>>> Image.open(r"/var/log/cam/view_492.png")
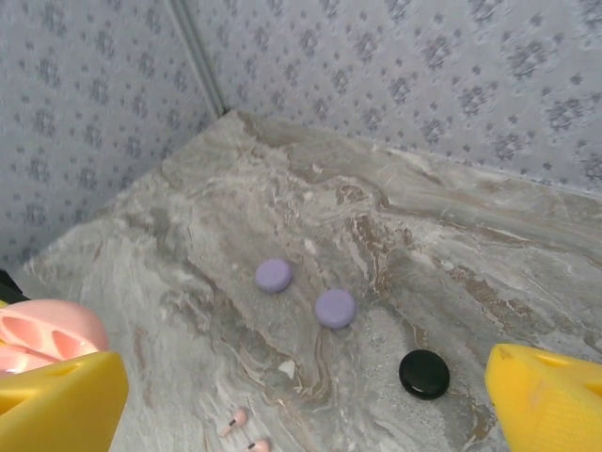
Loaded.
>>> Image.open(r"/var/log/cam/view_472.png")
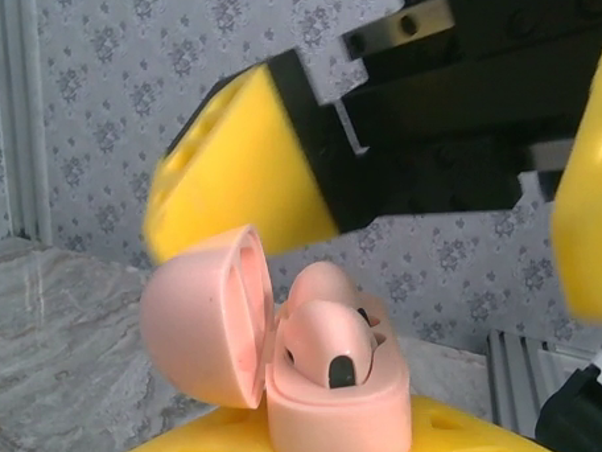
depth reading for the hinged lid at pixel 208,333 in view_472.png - 65 millimetres
